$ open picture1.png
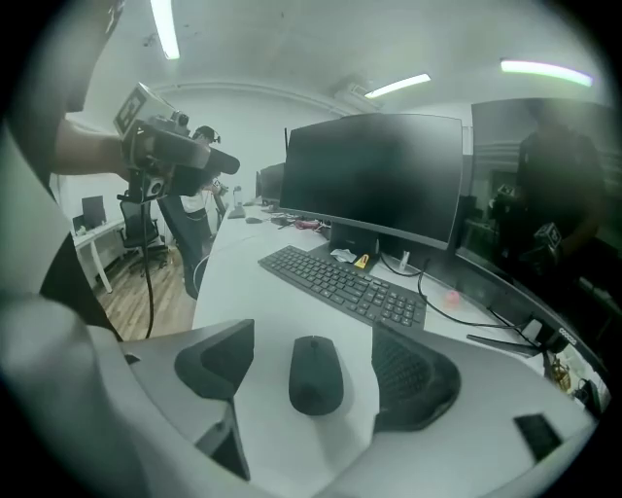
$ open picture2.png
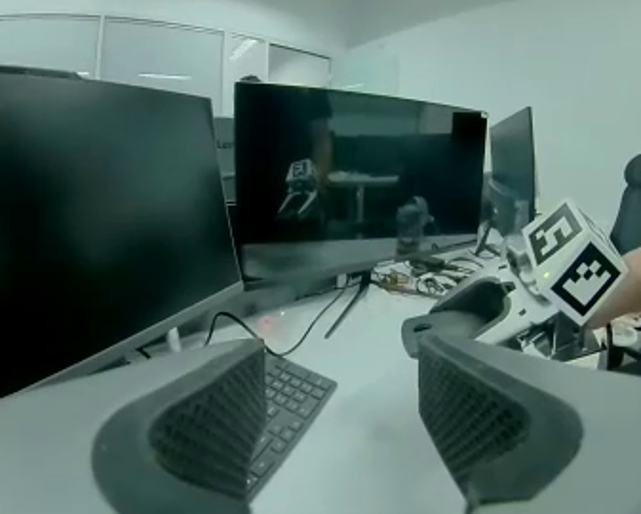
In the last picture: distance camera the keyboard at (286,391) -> 0.414 metres
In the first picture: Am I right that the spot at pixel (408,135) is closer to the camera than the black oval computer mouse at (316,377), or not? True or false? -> False
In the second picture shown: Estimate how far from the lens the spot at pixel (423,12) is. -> 2.347 metres
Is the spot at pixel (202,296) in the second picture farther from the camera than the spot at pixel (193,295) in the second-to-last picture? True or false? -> False
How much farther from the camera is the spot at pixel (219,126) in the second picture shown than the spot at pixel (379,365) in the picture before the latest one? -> 0.395 metres
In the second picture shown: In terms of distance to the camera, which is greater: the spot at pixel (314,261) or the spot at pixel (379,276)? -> The spot at pixel (379,276)
